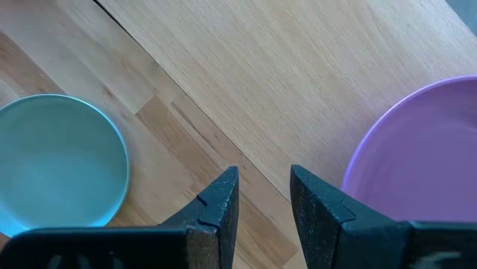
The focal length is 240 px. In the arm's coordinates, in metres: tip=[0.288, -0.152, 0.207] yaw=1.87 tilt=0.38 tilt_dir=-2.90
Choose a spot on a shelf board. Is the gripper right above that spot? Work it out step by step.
Shelf board: at (299, 75)
Where the gripper would land: (254, 161)
Error right in the image ≈ 0.033 m
Error up in the image ≈ 0.065 m
Image right, in the arm's axes = (cos(yaw), sin(yaw)) = (cos(1.87), sin(1.87)) = (-0.295, 0.956)
Image up, in the arm's axes = (-sin(yaw), cos(yaw)) = (-0.956, -0.295)
Move = error right × image right + error up × image up = 0.033 × (-0.295, 0.956) + 0.065 × (-0.956, -0.295) = (-0.072, 0.012) m
New position = tip + move = (0.288, -0.152) + (-0.072, 0.012) = (0.216, -0.140) m
Length of the move = √((-0.072)² + 0.012²) = 0.073 m
Lined up (within 0.02 m)? 0.073 ≥ 0.02, so no
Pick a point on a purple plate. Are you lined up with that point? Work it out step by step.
Purple plate: at (417, 156)
Where the gripper would land: (254, 161)
Error right in the image ≈ 0.127 m
Error up in the image ≈ 0.005 m
Image right, in the arm's axes = (cos(yaw), sin(yaw)) = (cos(1.87), sin(1.87)) = (-0.295, 0.956)
Image up, in the arm's axes = (-sin(yaw), cos(yaw)) = (-0.956, -0.295)
Move = error right × image right + error up × image up = 0.127 × (-0.295, 0.956) + 0.005 × (-0.956, -0.295) = (-0.042, 0.120) m
New position = tip + move = (0.288, -0.152) + (-0.042, 0.120) = (0.246, -0.032) m
Length of the move = √((-0.042)² + 0.120²) = 0.127 m
Lined up (within 0.02 m)? 0.127 ≥ 0.02, so no
